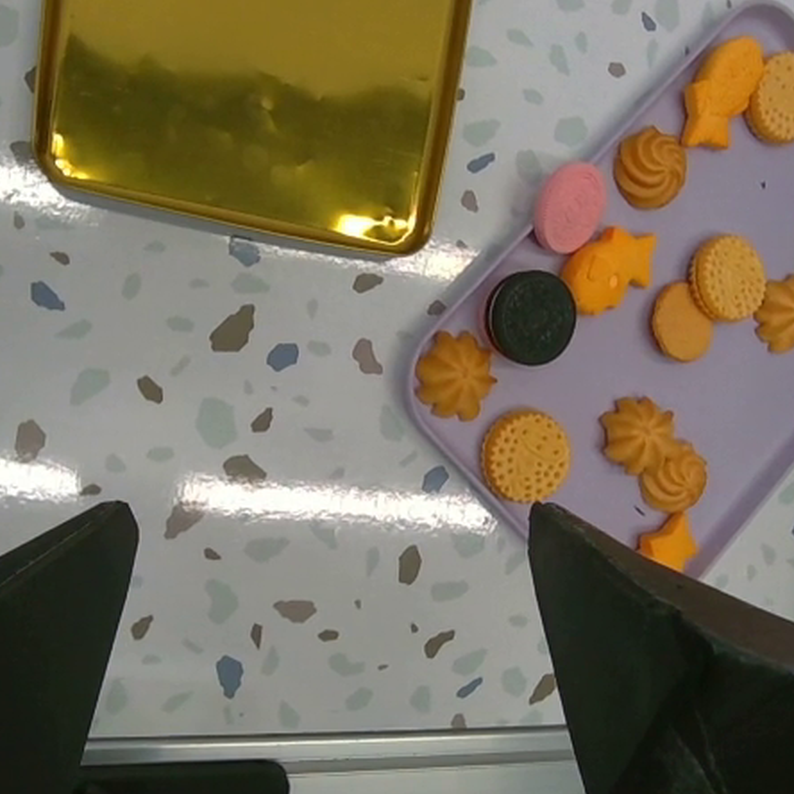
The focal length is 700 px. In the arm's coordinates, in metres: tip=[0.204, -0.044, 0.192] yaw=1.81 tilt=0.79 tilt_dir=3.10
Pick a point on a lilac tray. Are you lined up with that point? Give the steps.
Lilac tray: at (751, 406)
Going straight down, the gripper lands at: (236, 417)
Error right in the picture ≈ 0.297 m
Error up in the picture ≈ -0.002 m
Picture right, in the arm's axes = (cos(yaw), sin(yaw)) = (cos(1.81), sin(1.81)) = (-0.237, 0.972)
Picture up, in the arm's axes = (-sin(yaw), cos(yaw)) = (-0.972, -0.237)
Move = error right × picture right + error up × picture up = 0.297 × (-0.237, 0.972) + (-0.002) × (-0.972, -0.237) = (-0.068, 0.289) m
New position = tip + move = (0.204, -0.044) + (-0.068, 0.289) = (0.136, 0.245) m
Distance to move = √((-0.068)² + 0.289²) = 0.297 m
Lined up (within 0.02 m)? 0.297 ≥ 0.02, so no
